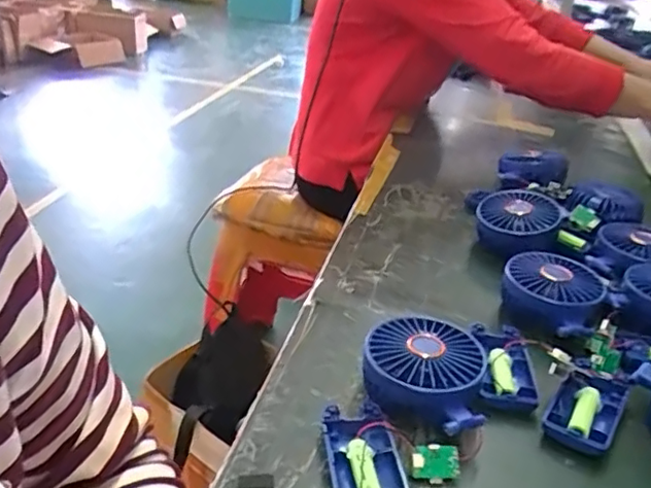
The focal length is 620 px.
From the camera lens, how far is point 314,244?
1.14m

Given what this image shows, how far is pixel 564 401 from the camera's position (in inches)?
18.41

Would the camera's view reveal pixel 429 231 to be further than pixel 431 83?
No

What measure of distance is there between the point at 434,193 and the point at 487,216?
13.5 centimetres

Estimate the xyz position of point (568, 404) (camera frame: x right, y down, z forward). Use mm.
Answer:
(181, 120, 467)

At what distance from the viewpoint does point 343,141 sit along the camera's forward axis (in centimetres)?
105.6

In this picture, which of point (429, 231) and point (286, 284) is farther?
point (286, 284)

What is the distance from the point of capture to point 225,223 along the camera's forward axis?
1195mm

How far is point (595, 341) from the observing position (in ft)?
1.71

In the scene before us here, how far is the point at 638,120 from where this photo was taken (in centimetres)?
96.3

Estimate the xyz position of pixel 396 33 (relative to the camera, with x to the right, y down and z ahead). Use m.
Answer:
(0.111, -0.330, 0.978)

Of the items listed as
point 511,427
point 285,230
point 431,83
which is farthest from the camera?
point 285,230

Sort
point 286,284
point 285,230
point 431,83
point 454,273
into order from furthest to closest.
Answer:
point 286,284
point 285,230
point 431,83
point 454,273

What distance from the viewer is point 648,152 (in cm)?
100.6

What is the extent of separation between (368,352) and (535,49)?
584 mm

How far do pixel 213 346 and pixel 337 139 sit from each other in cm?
42.4

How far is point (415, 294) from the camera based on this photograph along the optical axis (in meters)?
0.58

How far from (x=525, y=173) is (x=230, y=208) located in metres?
0.60

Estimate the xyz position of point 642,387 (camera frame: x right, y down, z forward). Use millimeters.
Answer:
(238, 108, 469)

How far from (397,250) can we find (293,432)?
0.27 m

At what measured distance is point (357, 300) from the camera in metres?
0.57

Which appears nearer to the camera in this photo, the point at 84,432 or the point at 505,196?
the point at 84,432

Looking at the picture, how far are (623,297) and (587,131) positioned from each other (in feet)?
1.71
